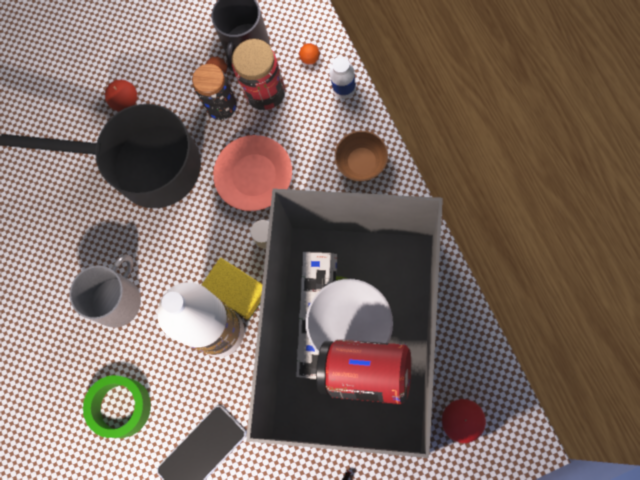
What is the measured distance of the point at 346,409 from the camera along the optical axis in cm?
135.5

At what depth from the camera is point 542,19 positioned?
7.837 ft

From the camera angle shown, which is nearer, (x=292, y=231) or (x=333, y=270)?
(x=333, y=270)

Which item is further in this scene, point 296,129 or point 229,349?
point 296,129

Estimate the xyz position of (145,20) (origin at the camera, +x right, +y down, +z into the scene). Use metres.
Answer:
(-0.344, -0.432, 1.577)

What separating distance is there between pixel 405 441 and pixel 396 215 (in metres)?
0.377

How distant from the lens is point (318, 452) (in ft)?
4.413

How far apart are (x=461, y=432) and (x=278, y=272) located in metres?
0.389

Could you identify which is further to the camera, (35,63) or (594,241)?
(594,241)

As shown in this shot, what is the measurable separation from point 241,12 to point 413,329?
67.2cm

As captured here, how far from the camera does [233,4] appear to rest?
147.7cm

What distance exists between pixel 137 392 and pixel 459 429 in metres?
0.537

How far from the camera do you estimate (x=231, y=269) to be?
1.398 m

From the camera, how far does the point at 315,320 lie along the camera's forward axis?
127.7 centimetres

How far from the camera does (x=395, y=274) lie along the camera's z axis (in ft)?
4.608

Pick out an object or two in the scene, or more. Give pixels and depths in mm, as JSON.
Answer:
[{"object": "sponge", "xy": [234, 288], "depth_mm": 1389}]

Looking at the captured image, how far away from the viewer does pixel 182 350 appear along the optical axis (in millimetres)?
1409

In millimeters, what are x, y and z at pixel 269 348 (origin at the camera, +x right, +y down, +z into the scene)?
(-80, 172, 1269)
